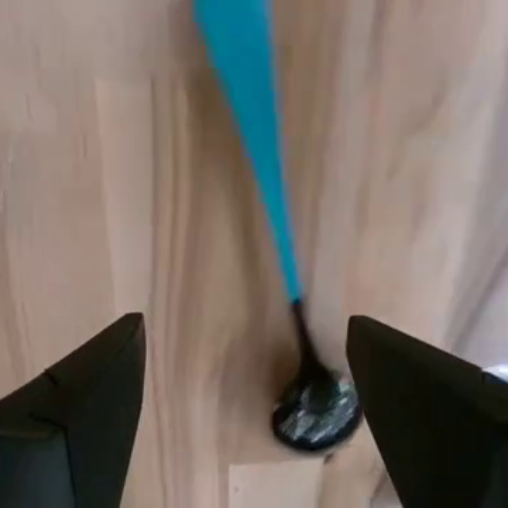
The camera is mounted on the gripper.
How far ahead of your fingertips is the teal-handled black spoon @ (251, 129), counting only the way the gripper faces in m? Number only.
0.060
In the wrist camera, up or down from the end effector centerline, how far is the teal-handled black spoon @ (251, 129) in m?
0.041 up
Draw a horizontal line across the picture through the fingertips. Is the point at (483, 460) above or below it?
below
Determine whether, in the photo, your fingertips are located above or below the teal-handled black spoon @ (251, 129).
below
